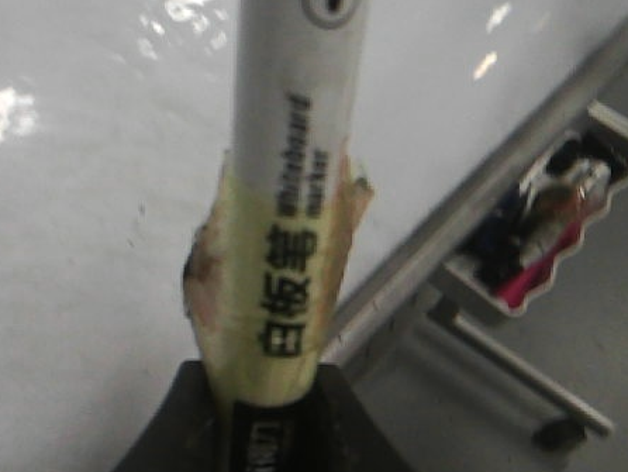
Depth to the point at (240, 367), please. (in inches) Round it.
Looks like 3 in.
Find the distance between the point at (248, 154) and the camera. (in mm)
Its depth is about 75 mm.
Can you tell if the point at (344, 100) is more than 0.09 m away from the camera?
No
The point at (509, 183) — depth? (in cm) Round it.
The depth is 29 cm.
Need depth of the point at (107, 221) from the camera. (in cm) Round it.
The point at (107, 221) sits about 17 cm away.
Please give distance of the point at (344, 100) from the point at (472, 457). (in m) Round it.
Close to 1.18 m.
